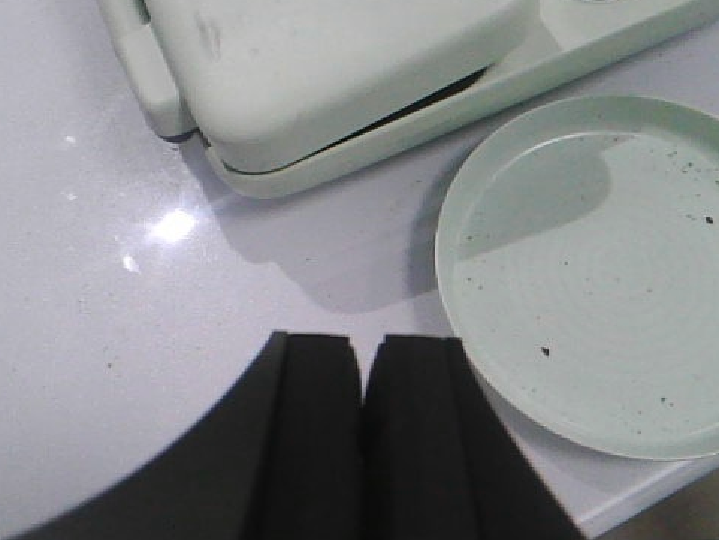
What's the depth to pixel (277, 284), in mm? Roughly 376 millimeters.
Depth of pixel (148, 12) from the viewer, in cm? Roughly 34.1 centimeters from the viewpoint.
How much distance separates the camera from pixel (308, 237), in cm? It's 38.5 centimeters away.
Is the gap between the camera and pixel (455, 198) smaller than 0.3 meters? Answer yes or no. No.
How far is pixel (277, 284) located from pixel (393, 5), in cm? approx 15.0 centimeters
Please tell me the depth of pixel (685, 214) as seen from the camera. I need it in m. 0.371 meters, roughly.
